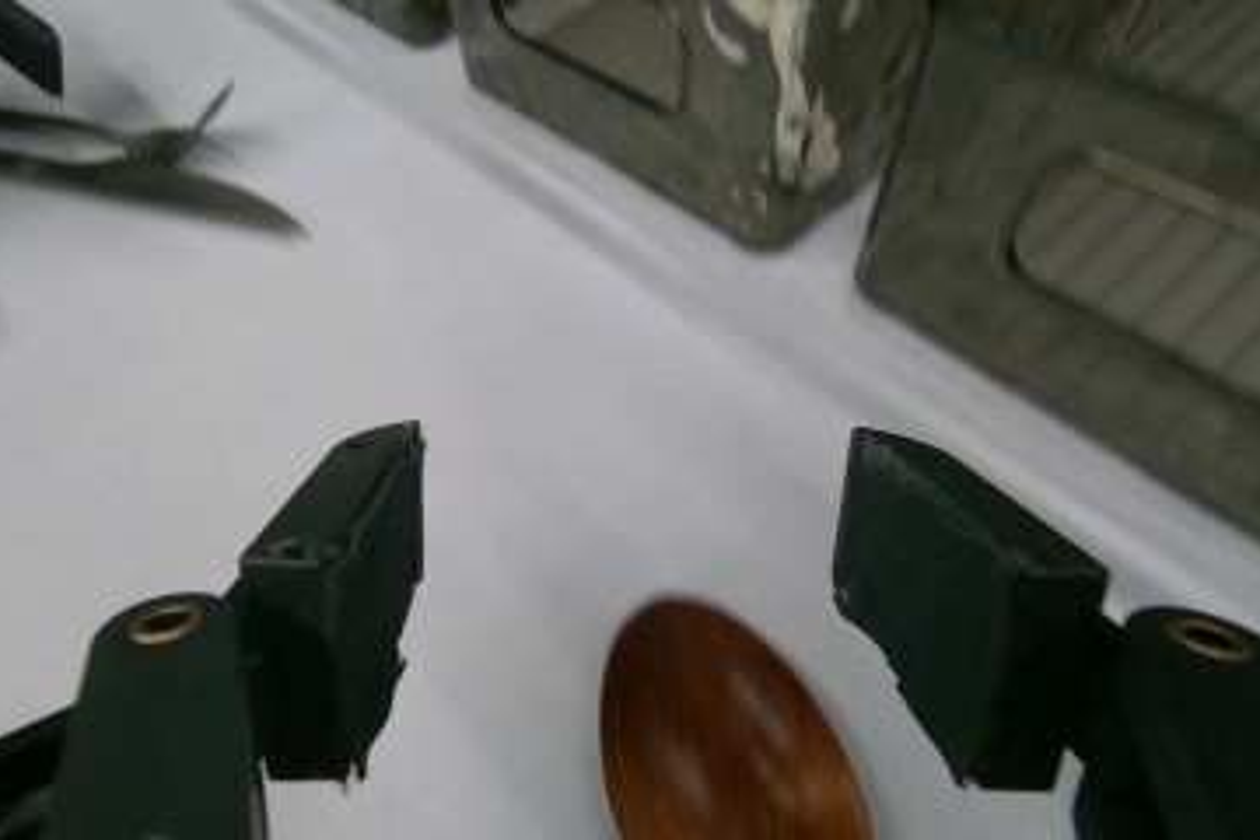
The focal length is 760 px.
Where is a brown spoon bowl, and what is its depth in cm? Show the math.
Pixel: (726, 736)
Edges: (600, 717), (824, 717)
Size in pixels = 824 - 600 = 224 px
Real size ≈ 4.0 cm
Distance = focal length × real size / size in pixels = 760 × 4.0 / 224 = 13.6 cm
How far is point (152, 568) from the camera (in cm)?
18.6
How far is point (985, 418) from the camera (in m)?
0.180
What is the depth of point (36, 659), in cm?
17.6
